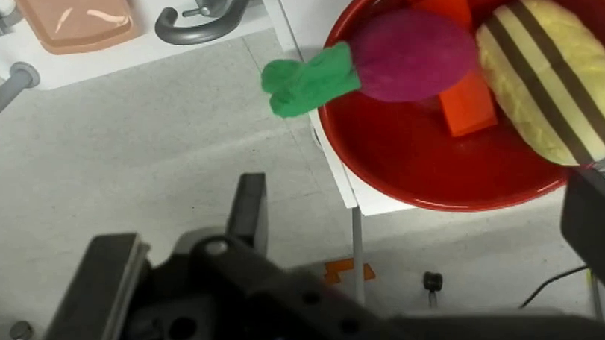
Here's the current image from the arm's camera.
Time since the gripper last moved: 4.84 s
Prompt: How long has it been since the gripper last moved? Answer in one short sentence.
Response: It has been 4.84 s since the gripper last moved.

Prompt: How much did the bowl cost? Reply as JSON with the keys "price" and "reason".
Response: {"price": null, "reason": "The photo doesn't show what the bowl cost."}

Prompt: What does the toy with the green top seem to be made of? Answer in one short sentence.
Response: It seems to be made of soft, fuzzy fabric.

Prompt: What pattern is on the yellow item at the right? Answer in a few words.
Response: Dark brown stripes

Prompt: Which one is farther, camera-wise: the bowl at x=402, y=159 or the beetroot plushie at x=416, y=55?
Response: The bowl.

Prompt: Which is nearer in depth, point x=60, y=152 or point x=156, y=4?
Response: Point x=156, y=4 is closer to the camera.

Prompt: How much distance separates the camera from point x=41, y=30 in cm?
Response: Point x=41, y=30 sits about 75.3cm away.

